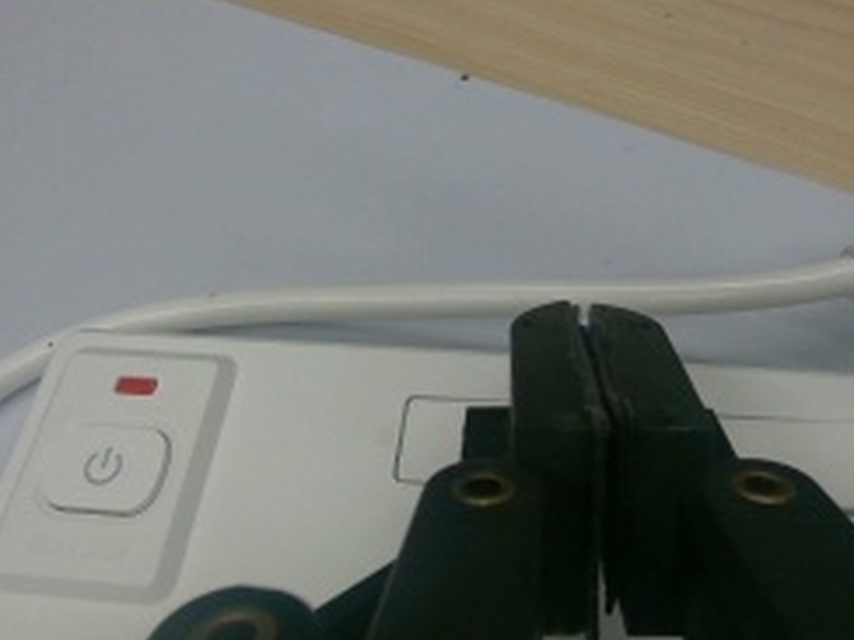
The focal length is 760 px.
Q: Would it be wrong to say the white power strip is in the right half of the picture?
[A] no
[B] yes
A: [B] yes
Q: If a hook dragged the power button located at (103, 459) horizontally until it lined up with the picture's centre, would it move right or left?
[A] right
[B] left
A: [A] right
